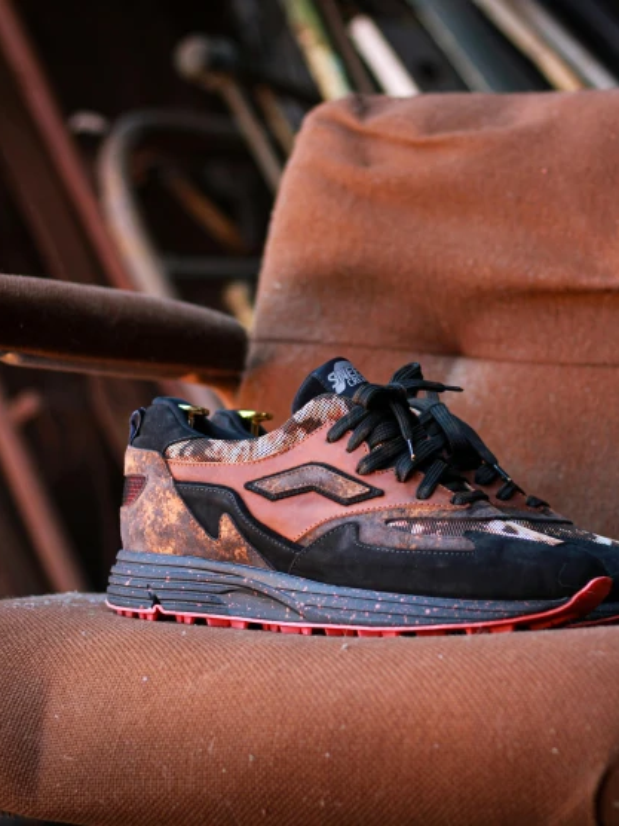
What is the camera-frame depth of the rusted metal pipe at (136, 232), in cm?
224.4
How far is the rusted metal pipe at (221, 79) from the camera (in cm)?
226.0
